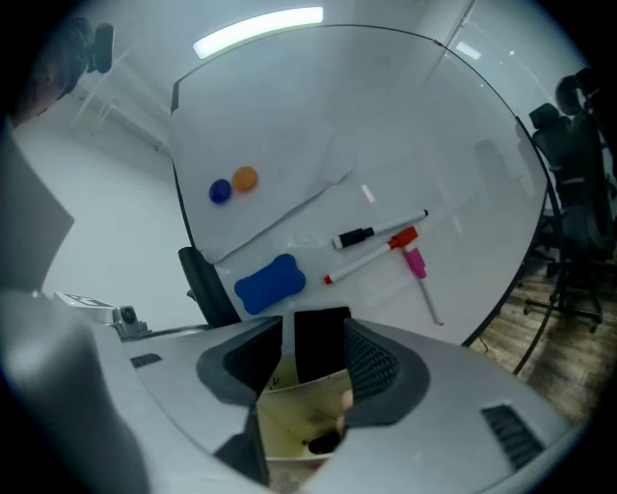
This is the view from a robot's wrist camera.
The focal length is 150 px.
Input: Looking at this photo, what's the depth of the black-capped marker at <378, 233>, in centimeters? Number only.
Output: 14.1
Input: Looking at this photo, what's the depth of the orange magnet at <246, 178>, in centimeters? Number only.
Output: 15.0
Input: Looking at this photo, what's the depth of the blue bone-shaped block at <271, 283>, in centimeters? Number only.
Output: 13.9
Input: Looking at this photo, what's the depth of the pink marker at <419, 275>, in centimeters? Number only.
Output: 13.6
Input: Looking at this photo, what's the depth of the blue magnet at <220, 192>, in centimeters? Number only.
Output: 15.0
